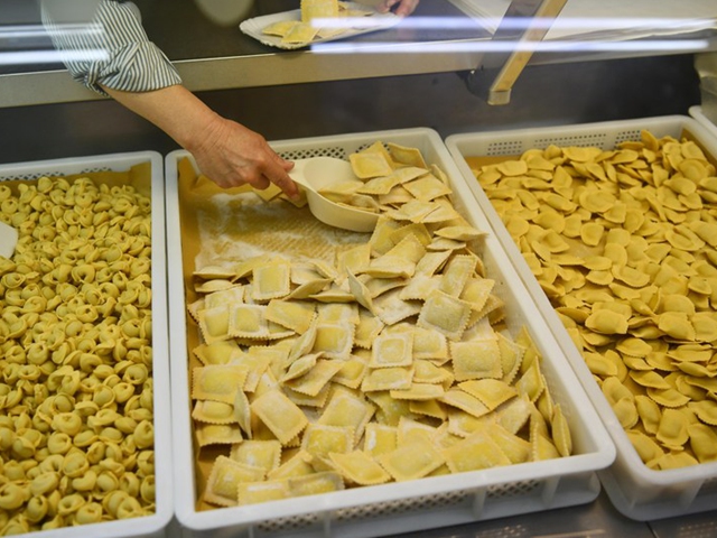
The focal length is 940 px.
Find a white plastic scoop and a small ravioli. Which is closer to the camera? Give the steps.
White plastic scoop: pixel (325, 206), depth ~ 112.6 cm
Small ravioli: pixel (411, 461), depth ~ 87.5 cm
Compare the depths: 87.5 < 112.6
Closer to the camera: small ravioli
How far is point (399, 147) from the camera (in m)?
1.197
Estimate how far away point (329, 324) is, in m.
0.999
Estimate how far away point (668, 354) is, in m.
0.999
